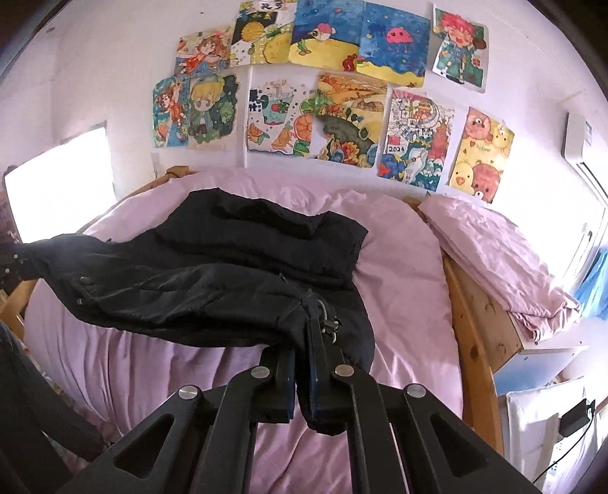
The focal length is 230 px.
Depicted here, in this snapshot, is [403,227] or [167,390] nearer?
[167,390]

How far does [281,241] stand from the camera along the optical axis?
49.6 cm

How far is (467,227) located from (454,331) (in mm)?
323

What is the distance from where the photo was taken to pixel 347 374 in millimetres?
73

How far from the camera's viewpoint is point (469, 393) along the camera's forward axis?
28.4 centimetres

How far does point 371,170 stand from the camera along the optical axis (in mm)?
841

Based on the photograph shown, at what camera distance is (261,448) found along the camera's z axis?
0.721 feet

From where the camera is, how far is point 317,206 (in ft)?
2.485

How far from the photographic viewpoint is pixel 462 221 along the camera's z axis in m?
0.560

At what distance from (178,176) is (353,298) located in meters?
0.945

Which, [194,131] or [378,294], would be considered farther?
[194,131]

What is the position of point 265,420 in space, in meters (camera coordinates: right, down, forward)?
(-0.011, 0.051, 0.063)

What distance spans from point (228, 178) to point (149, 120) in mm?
680

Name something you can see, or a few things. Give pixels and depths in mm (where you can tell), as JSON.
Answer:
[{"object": "white wall", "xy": [114, 76]}, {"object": "bright window", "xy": [57, 194]}, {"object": "pale pink rumpled duvet", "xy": [399, 274], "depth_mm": 498}, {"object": "metal ring clip", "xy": [329, 321]}, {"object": "pink pillow", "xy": [494, 247], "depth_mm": 463}]

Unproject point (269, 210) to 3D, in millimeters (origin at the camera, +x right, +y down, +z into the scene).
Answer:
(-72, -127, 539)

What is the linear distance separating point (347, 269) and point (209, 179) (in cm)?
58.9

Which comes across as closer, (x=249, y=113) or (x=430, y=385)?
(x=430, y=385)

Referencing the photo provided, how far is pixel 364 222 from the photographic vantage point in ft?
2.192
